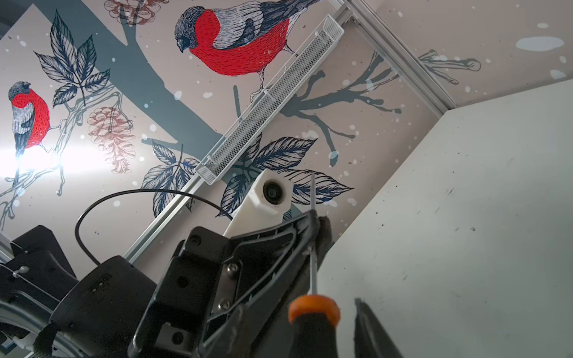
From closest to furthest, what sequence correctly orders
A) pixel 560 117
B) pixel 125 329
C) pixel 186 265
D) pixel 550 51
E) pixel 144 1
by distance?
pixel 186 265
pixel 125 329
pixel 560 117
pixel 550 51
pixel 144 1

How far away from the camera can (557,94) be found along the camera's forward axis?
340 mm

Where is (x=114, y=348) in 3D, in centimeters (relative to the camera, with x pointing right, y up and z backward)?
(-11.5, -10.7, -18.3)

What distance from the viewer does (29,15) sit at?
664 mm

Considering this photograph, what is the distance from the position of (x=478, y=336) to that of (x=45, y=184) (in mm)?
941

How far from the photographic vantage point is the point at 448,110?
23.88 inches

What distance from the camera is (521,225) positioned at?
26.1 centimetres

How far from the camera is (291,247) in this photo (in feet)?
0.408

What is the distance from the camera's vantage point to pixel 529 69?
1.375ft

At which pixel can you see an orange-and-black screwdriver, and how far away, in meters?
(314, 339), 0.082 meters

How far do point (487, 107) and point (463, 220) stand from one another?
0.918ft

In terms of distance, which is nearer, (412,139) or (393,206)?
(393,206)

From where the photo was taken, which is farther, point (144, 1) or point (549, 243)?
point (144, 1)

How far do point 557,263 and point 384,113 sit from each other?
525mm

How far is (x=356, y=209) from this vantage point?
70.5 cm

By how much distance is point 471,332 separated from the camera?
0.237 m

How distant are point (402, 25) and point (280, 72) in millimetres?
311

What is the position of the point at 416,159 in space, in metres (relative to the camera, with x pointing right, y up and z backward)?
(0.307, 0.044, -0.579)
